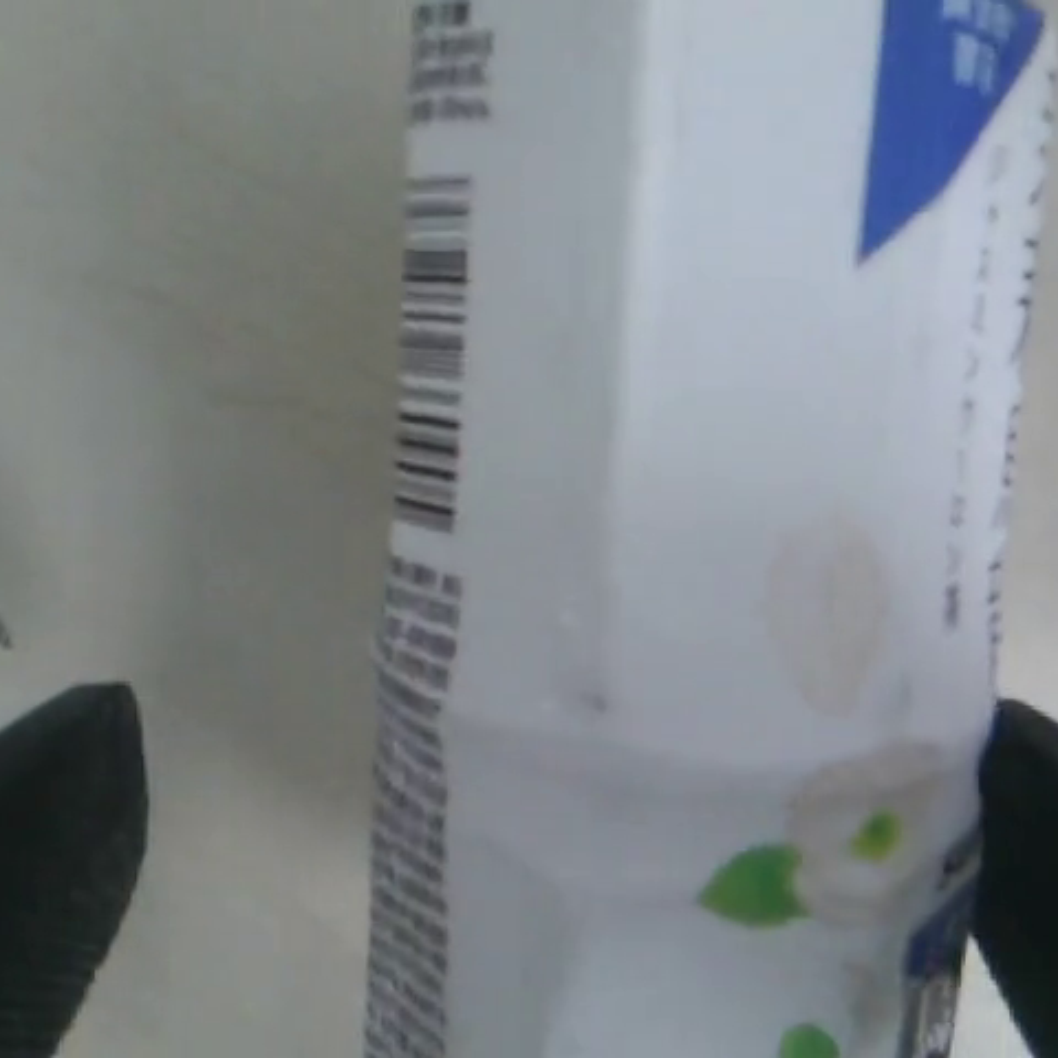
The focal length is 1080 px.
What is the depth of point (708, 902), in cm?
8.8
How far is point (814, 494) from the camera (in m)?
0.09
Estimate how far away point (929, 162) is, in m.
0.09
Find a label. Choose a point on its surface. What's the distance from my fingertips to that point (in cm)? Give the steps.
Where the fingertips would meet: pixel (566, 769), depth: about 12.0 cm
Label: pixel (688, 510), depth: about 8.4 cm
Ahead = object depth - fingertip depth = 8.4 - 12.0 = -3.6 cm
Right of the fingertips: about 0.9 cm
Down from the fingertips: about -3.0 cm
Distance = sqrt(ahead^2 + right^2 + down^2) = sqrt((-3.6)^2 + 0.9^2 + (-3.0)^2) = 4.8 cm
